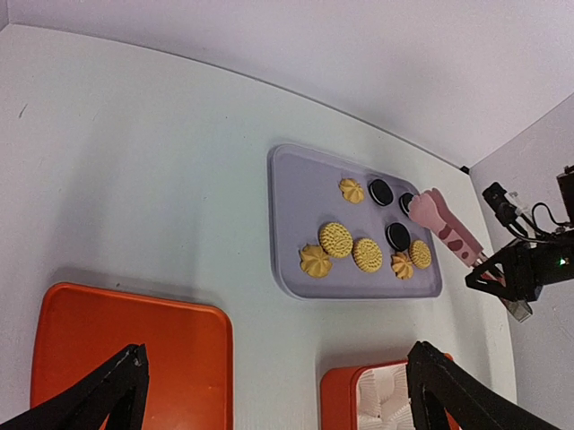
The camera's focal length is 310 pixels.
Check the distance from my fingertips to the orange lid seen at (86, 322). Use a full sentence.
The separation between the fingertips and the orange lid seen at (86, 322) measures 0.225 metres.
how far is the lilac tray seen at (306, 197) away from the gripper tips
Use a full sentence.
From the end effector fingertips to the lilac tray seen at (306, 197) it is 0.328 metres.
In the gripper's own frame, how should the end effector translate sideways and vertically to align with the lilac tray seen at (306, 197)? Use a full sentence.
The sideways and vertical offset from the gripper's axis to the lilac tray seen at (306, 197) is 0.037 metres right and 0.073 metres down.
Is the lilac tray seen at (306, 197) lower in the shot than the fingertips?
No.
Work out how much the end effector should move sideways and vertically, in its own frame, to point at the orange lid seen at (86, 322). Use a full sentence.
To line the gripper up with the orange lid seen at (86, 322) in its own frame, it should move 0.174 metres left and 0.102 metres down.
